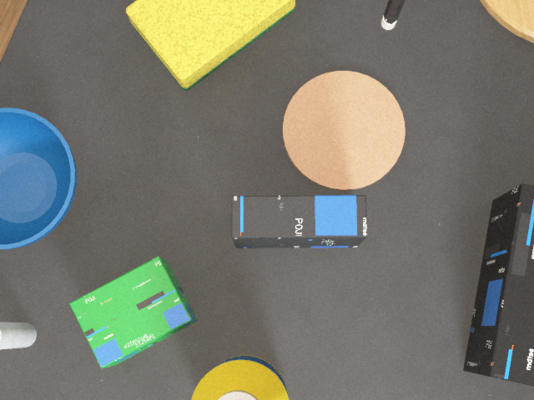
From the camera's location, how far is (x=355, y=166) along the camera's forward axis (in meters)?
0.590

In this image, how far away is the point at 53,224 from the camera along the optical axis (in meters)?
0.543

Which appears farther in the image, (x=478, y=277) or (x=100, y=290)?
(x=478, y=277)

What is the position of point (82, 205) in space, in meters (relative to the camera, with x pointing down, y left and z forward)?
(0.004, 0.138, 0.591)

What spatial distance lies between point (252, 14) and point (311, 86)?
69 mm

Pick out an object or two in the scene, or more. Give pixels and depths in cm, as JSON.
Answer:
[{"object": "box", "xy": [298, 221], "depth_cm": 51.7}]

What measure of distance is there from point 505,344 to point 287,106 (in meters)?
0.234

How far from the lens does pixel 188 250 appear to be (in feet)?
1.919

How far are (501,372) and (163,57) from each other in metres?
0.318

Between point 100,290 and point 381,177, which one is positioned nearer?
point 100,290

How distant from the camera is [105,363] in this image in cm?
52.3

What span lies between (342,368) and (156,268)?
154mm

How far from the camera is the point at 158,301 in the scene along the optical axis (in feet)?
1.735

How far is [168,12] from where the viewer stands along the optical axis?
1.908ft

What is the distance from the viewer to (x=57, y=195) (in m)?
0.586

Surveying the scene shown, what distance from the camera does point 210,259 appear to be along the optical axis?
584mm

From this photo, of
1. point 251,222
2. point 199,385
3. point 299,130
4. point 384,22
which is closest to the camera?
point 199,385

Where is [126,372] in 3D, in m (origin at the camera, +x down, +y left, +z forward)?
(0.124, 0.101, 0.571)
